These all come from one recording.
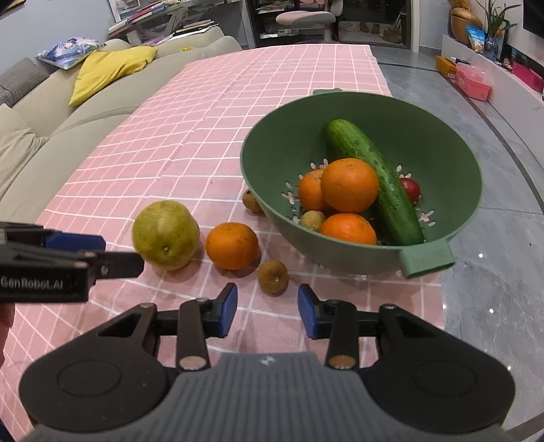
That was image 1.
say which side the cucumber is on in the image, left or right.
Right.
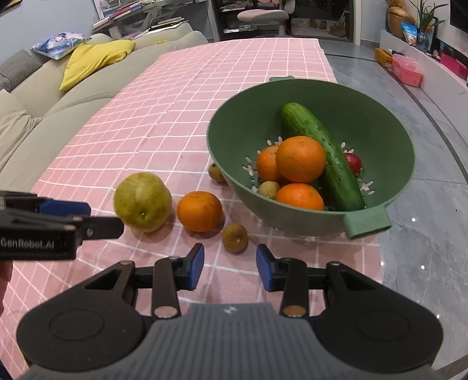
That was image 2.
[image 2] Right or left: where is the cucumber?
Right.
